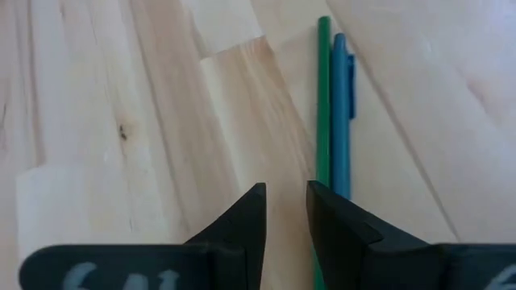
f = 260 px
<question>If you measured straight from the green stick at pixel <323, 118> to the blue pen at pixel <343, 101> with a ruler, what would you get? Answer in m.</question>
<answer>Around 0.013 m.</answer>
